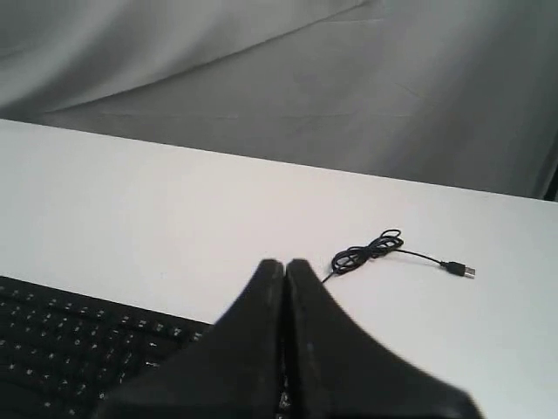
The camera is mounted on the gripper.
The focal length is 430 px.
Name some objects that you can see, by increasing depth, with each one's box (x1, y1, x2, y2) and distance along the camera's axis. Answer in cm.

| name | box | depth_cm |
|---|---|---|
| black keyboard | [0, 277, 209, 418] | 41.0 |
| black USB cable | [323, 229, 476, 283] | 52.7 |

